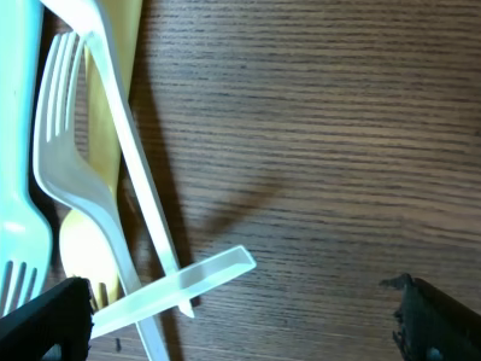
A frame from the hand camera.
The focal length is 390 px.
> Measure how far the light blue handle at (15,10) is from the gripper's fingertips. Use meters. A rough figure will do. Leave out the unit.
0.12
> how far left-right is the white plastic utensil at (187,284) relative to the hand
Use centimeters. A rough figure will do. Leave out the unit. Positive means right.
-2
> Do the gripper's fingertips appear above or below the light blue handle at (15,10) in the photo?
below
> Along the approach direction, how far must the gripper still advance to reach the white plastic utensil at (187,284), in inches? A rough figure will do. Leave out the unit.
1
